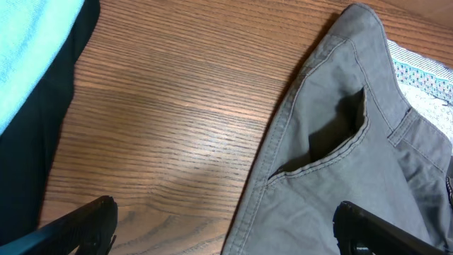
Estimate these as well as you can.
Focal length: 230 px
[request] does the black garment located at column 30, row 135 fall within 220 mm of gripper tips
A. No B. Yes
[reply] B. Yes
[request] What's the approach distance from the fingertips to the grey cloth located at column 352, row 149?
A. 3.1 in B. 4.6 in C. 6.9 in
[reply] B. 4.6 in
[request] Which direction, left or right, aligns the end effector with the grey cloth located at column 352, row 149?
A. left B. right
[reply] B. right
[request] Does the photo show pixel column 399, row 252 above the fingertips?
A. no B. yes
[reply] A. no
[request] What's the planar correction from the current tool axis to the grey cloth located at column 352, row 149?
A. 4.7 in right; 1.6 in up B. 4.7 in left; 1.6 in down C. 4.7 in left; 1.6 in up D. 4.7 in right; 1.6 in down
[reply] D. 4.7 in right; 1.6 in down
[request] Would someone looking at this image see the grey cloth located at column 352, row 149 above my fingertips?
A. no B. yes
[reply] B. yes
